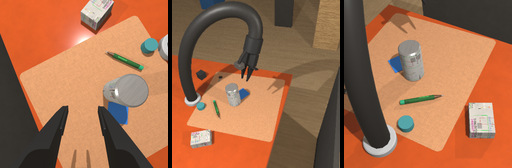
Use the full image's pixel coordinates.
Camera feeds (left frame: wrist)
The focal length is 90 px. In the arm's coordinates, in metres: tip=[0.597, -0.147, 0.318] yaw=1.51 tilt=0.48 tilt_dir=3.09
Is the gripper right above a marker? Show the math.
Marker: pixel (126, 61)
Spot straight below the gripper: (83, 96)
Error right in the picture: about 0.133 m
Error up in the picture: about 0.113 m
Picture right, in the arm's axes = (cos(yaw), sin(yaw)) = (cos(1.51), sin(1.51)) = (0.061, 0.998)
Picture up, in the arm's axes = (-sin(yaw), cos(yaw)) = (-0.998, 0.061)
Move = error right * picture right + error up * picture up = 0.133 * (0.061, 0.998) + 0.113 * (-0.998, 0.061) = (-0.105, 0.140) m
New position = tip + move = (0.597, -0.147) + (-0.105, 0.140) = (0.492, -0.007) m
Distance to move = sqrt((-0.105)^2 + 0.140^2) = 0.175 m
Lined up (within 0.02 m)? 0.175 >= 0.02, so no
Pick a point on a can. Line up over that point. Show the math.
Can: pixel (127, 90)
Spot straight below the gripper: (83, 96)
Error right in the picture: about 0.083 m
Error up in the picture: about 0.018 m
Picture right, in the arm's axes = (cos(yaw), sin(yaw)) = (cos(1.51), sin(1.51)) = (0.061, 0.998)
Picture up, in the arm's axes = (-sin(yaw), cos(yaw)) = (-0.998, 0.061)
Move = error right * picture right + error up * picture up = 0.083 * (0.061, 0.998) + 0.018 * (-0.998, 0.061) = (-0.013, 0.084) m
New position = tip + move = (0.597, -0.147) + (-0.013, 0.084) = (0.584, -0.063) m
Distance to move = sqrt((-0.013)^2 + 0.084^2) = 0.085 m
Lined up before the move (within 0.02 m)? 0.085 >= 0.02, so no
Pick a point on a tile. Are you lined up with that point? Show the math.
Tile: pixel (118, 112)
Spot straight below the gripper: (83, 96)
Error right in the picture: about 0.110 m
Error up in the picture: about -0.047 m
Picture right, in the arm's axes = (cos(yaw), sin(yaw)) = (cos(1.51), sin(1.51)) = (0.061, 0.998)
Picture up, in the arm's axes = (-sin(yaw), cos(yaw)) = (-0.998, 0.061)
Move = error right * picture right + error up * picture up = 0.110 * (0.061, 0.998) + (-0.047) * (-0.998, 0.061) = (0.054, 0.107) m
New position = tip + move = (0.597, -0.147) + (0.054, 0.107) = (0.651, -0.040) m
Distance to move = sqrt(0.054^2 + 0.107^2) = 0.120 m
Lined up (within 0.02 m)? 0.120 >= 0.02, so no
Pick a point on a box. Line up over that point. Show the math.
Box: pixel (96, 12)
Spot straight below the gripper: (83, 96)
Error right in the picture: about 0.036 m
Error up in the picture: about 0.259 m
Picture right, in the arm's axes = (cos(yaw), sin(yaw)) = (cos(1.51), sin(1.51)) = (0.061, 0.998)
Picture up, in the arm's axes = (-sin(yaw), cos(yaw)) = (-0.998, 0.061)
Move = error right * picture right + error up * picture up = 0.036 * (0.061, 0.998) + 0.259 * (-0.998, 0.061) = (-0.256, 0.052) m
New position = tip + move = (0.597, -0.147) + (-0.256, 0.052) = (0.341, -0.095) m
Distance to move = sqrt((-0.256)^2 + 0.052^2) = 0.261 m
Lined up before the move (within 0.02 m)? 0.261 >= 0.02, so no
